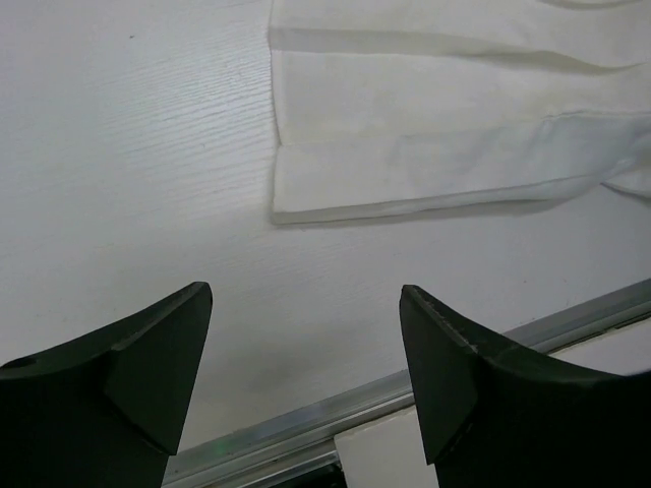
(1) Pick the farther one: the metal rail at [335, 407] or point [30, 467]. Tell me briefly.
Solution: My answer is the metal rail at [335, 407].
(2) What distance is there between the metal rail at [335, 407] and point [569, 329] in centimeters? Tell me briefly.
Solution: Best guess: 21.4 cm.
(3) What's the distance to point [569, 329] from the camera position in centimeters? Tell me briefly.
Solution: It's 34.3 cm away.
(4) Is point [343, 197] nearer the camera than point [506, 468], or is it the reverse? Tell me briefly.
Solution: Point [506, 468] is closer.
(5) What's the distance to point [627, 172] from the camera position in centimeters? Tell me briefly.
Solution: Somewhere near 33.8 cm.
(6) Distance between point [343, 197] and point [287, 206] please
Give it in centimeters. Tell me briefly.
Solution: It comes to 4.2 cm.
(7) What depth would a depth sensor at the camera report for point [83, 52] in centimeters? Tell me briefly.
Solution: I'd say 26.1 cm.
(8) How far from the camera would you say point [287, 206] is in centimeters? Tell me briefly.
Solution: It's 29.2 cm away.
